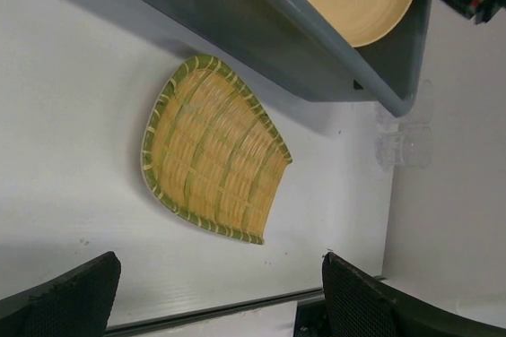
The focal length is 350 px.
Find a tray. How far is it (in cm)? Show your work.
Pixel: (214, 147)
Edges: (191, 222), (241, 79)
Span in pixels = √((241 - 191)² + (222 - 79)²) = 151 px
Real span ≈ 16.6 cm
Distance from the camera = focal length × real span / span in pixels = 350 × 16.6 / 151 = 38.5 cm
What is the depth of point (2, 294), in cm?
26.9
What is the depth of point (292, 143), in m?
0.520
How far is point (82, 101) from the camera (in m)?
0.297
